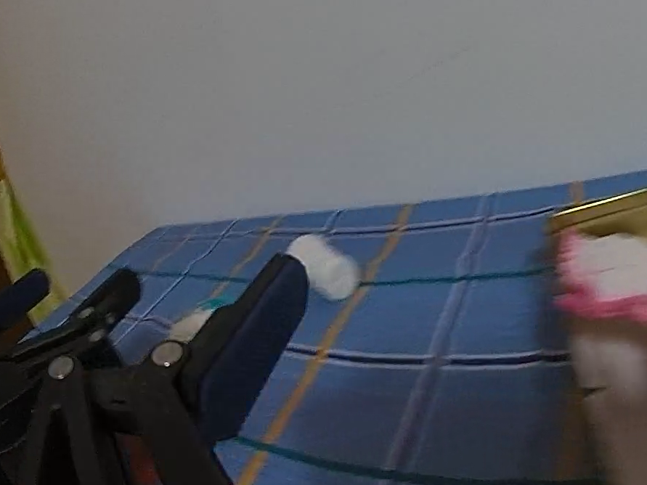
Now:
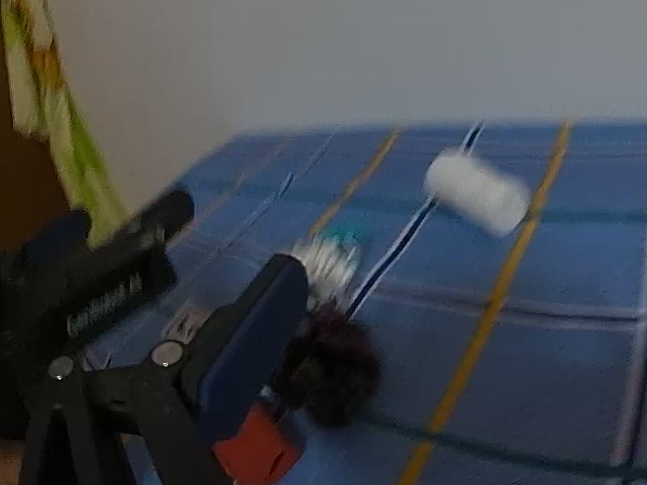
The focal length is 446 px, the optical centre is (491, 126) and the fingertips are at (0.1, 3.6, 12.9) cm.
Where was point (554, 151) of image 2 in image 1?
[395, 226]
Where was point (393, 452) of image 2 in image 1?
[240, 458]
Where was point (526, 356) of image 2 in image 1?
[338, 389]
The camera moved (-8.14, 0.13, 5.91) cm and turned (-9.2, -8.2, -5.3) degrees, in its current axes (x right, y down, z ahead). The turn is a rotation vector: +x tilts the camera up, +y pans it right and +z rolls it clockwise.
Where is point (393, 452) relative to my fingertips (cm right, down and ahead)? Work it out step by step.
In image 1: (240, 458)
Lens distortion: too large to triangulate
Estimated depth: about 14.6 cm
Right of the camera: about -4.1 cm
Down from the camera: about 13.6 cm
Offset = (right, down, depth) - fingertips = (-4.1, 13.6, 14.6) - (0.1, 3.6, 12.9) = (-4.2, 10.0, 1.7) cm
Between the fingers? no
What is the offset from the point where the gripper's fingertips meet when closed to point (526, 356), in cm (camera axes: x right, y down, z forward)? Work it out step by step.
In image 1: (338, 389)
Lens distortion: too large to triangulate
Estimated depth: about 18.3 cm
Right of the camera: about 1.6 cm
Down from the camera: about 10.4 cm
Offset = (right, down, depth) - fingertips = (1.6, 10.4, 18.3) - (0.1, 3.6, 12.9) = (1.5, 6.8, 5.4) cm
Between the fingers? no
